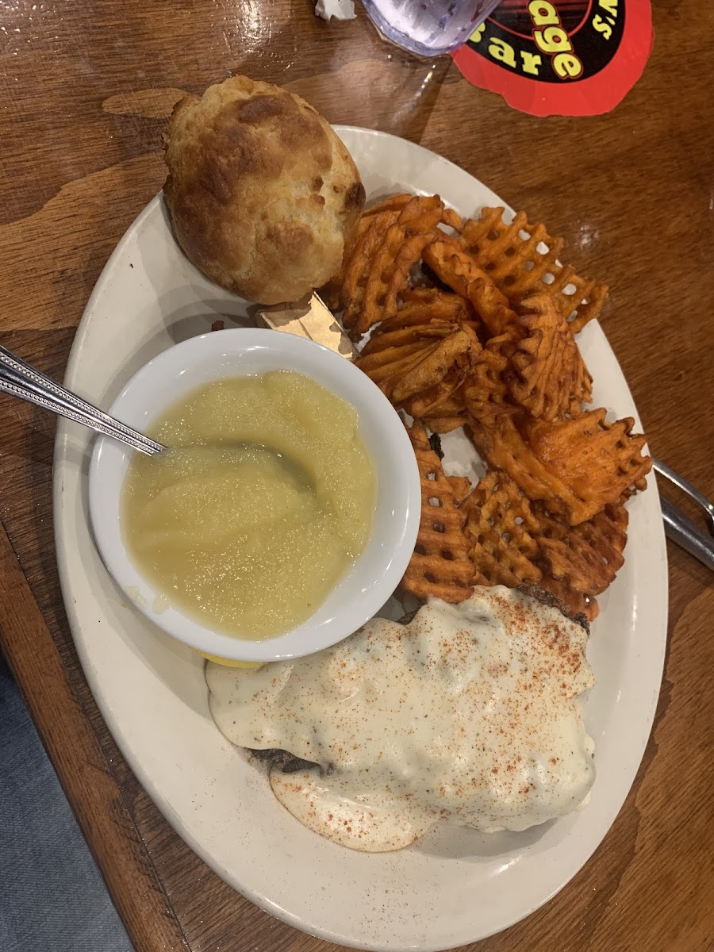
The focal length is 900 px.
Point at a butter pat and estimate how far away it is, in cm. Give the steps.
Location: (309, 324)
Edges: (266, 308), (351, 342)
Size in the image = sqrt((351 - 266)^2 + (342 - 308)^2) = 92 px
True size ≈ 3.5 cm
Distance = focal length * true size / size in the image = 900 * 3.5 / 92 = 34.2 cm
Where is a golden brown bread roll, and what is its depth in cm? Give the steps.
Location: (259, 190)
Edges: (209, 87), (309, 289)
Size in the image = sqrt((309 - 209)^2 + (289 - 87)^2) = 225 px
True size ≈ 7.8 cm
Distance = focal length * true size / size in the image = 900 * 7.8 / 225 = 31.2 cm
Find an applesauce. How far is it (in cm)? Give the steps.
Location: (251, 501)
Edges: (186, 612), (320, 385)
Size in the image = sqrt((320 - 186)^2 + (612 - 385)^2) = 264 px
True size ≈ 8.8 cm
Distance = focal length * true size / size in the image = 900 * 8.8 / 264 = 30.0 cm
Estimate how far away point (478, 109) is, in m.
0.427
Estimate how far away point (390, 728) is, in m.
0.327
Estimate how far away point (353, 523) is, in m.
0.311
